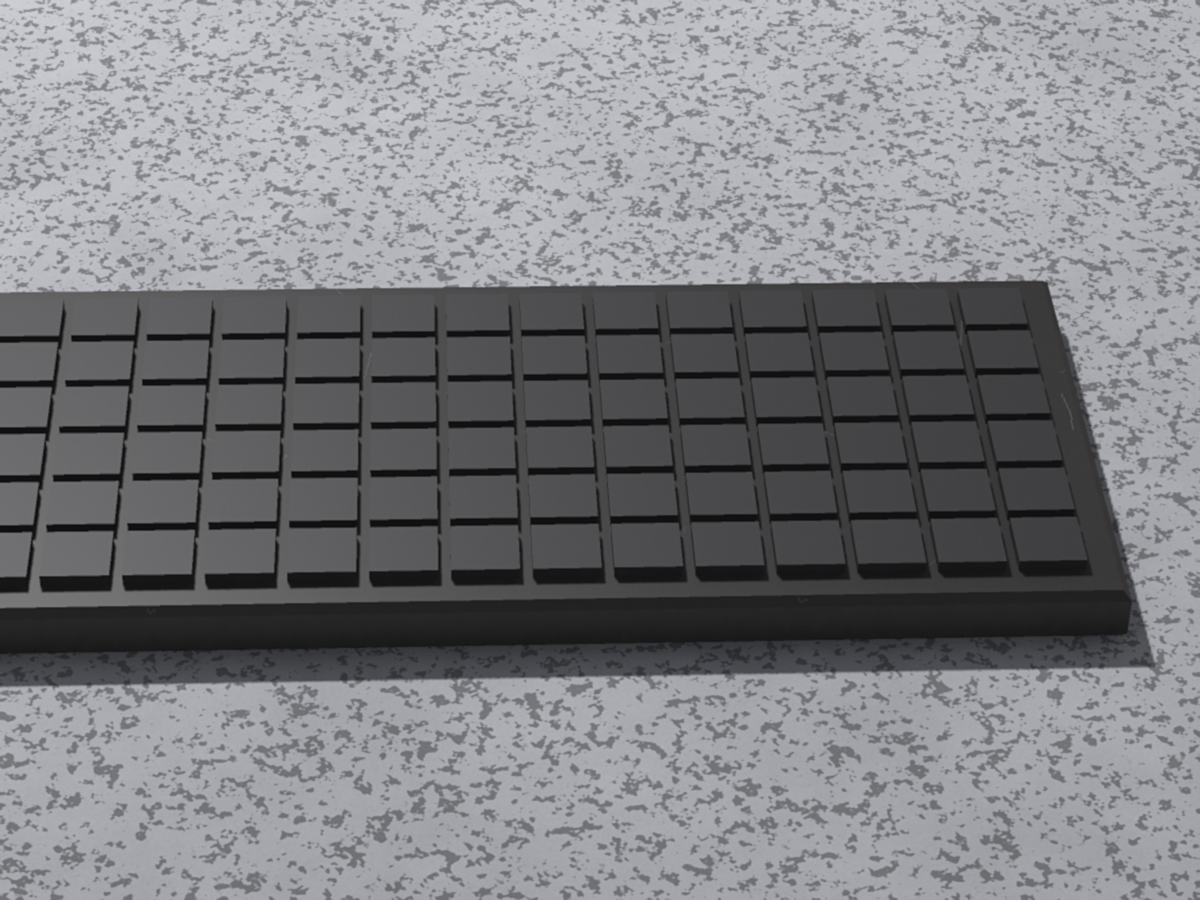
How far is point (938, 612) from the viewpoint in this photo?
0.783 metres

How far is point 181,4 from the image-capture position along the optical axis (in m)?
1.015

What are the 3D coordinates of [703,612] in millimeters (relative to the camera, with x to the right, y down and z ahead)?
(24, 38, 780)

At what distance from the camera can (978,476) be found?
31.98 inches

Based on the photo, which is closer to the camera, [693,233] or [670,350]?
[670,350]

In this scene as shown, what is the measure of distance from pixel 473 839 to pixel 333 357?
16.0 cm

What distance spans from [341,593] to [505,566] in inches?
1.52

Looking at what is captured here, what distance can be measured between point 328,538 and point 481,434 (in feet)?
0.176

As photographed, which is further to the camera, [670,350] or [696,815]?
[670,350]

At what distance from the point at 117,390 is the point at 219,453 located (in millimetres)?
37

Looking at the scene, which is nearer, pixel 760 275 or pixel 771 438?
pixel 771 438

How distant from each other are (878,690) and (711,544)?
5.2 cm

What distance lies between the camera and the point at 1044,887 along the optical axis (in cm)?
72.6

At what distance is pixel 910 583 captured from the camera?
2.574ft

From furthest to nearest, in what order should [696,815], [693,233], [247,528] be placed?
1. [693,233]
2. [247,528]
3. [696,815]

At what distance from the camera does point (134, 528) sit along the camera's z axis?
0.793 m

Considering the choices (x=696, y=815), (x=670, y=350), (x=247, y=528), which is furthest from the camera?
(x=670, y=350)

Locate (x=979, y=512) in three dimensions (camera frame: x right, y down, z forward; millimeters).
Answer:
(91, 15, 802)

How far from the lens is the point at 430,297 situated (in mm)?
867

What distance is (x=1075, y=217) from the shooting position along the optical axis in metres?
0.933

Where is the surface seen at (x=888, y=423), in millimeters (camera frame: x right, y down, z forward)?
(71, -7, 828)

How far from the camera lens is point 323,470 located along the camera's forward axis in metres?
0.809

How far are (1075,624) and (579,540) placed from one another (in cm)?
11.8
